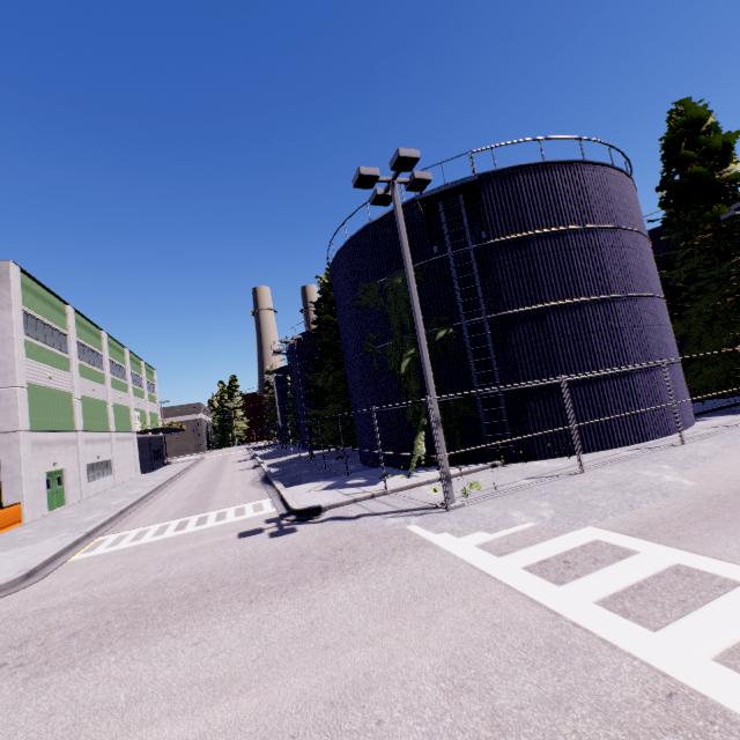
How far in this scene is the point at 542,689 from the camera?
384cm

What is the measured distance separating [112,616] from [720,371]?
28537 mm

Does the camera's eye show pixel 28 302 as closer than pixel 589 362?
No

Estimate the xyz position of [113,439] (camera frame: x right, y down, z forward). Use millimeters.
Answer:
(-24659, 6735, 35625)

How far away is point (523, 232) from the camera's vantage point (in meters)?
15.5

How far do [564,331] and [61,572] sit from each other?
18818mm

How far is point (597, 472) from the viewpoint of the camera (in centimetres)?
1148

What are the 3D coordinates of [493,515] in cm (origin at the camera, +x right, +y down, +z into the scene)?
(304, 358, 914)

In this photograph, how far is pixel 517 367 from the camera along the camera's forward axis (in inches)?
592

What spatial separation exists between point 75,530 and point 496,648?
20.8m

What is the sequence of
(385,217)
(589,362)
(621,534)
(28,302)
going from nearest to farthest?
(621,534), (589,362), (385,217), (28,302)

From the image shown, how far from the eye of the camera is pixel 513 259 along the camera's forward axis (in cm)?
1541

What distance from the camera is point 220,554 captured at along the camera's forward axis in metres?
9.95

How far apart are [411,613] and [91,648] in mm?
5372

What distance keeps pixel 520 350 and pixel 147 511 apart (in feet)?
63.3

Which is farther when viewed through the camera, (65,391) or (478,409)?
(65,391)

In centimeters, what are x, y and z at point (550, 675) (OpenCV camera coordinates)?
(196, 331, 400)

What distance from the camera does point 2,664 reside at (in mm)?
6125

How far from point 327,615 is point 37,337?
2867 cm

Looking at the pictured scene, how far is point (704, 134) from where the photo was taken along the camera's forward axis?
70.5ft

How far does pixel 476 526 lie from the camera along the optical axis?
8.77 m

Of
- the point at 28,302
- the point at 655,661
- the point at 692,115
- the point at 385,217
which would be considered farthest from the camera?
the point at 28,302

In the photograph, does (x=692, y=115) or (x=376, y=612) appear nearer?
(x=376, y=612)
